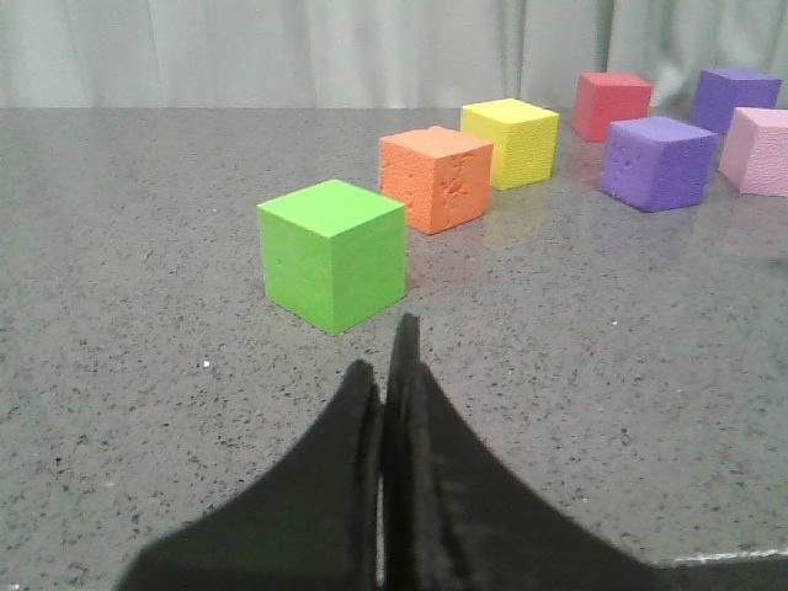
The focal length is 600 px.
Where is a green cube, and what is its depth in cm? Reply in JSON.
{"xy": [333, 234], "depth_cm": 30.6}
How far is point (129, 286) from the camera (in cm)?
37.7
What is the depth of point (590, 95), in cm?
64.3
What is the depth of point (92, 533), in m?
0.222
